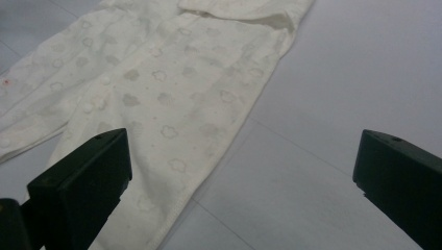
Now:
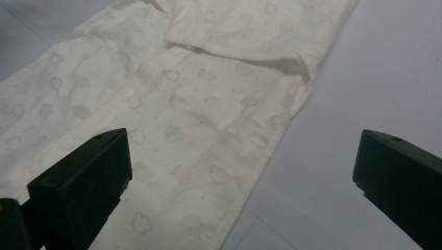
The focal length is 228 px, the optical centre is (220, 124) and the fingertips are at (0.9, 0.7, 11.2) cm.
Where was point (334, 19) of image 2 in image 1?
out of view
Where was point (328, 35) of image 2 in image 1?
out of view
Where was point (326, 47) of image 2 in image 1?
[306, 7]
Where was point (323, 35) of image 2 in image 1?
out of view
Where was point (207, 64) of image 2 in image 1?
[213, 24]
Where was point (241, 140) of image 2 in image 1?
[243, 72]
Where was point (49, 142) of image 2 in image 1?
[88, 81]
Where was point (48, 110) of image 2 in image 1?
[84, 62]
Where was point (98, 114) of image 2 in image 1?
[127, 60]
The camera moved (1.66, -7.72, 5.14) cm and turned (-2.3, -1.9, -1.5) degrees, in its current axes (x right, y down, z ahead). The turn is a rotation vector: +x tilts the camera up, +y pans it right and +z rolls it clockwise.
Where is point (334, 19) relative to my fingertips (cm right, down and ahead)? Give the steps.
Same point in image 1: out of view, so can't triangulate
Depth by eye ≈ 22.9 cm
Right of the camera ≈ 11.6 cm
Down from the camera ≈ -10.7 cm
From the fingertips = (right, down, depth) − fingertips = (11.6, -10.7, 22.9) − (0.9, 0.7, 11.2) = (10.7, -11.4, 11.7) cm
Between the fingers? no
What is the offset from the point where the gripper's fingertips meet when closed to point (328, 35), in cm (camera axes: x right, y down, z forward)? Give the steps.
Same point in image 1: out of view, so can't triangulate
Depth by eye ≈ 21.8 cm
Right of the camera ≈ 10.5 cm
Down from the camera ≈ -8.6 cm
From the fingertips = (right, down, depth) − fingertips = (10.5, -8.6, 21.8) − (0.9, 0.7, 11.2) = (9.6, -9.3, 10.6) cm
Between the fingers? no
